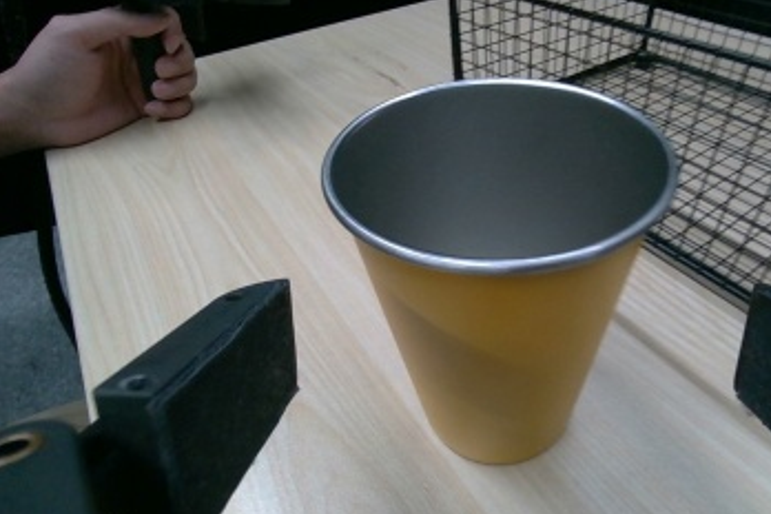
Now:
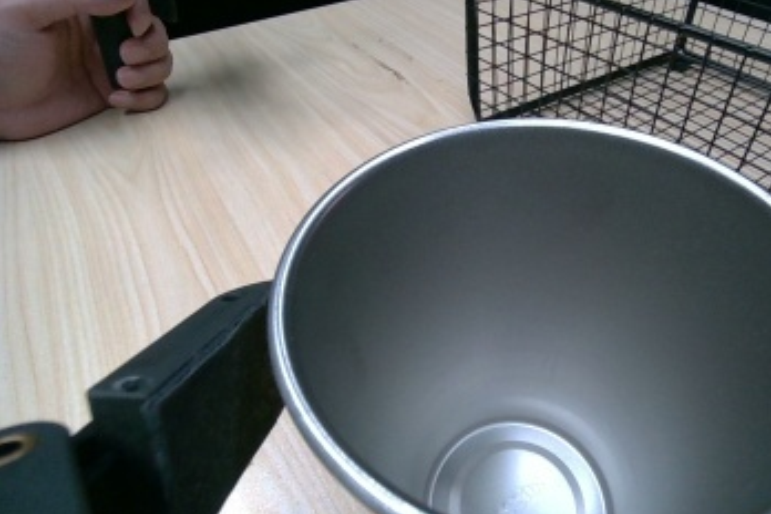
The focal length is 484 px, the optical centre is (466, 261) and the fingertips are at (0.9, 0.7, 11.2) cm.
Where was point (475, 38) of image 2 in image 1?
[458, 43]
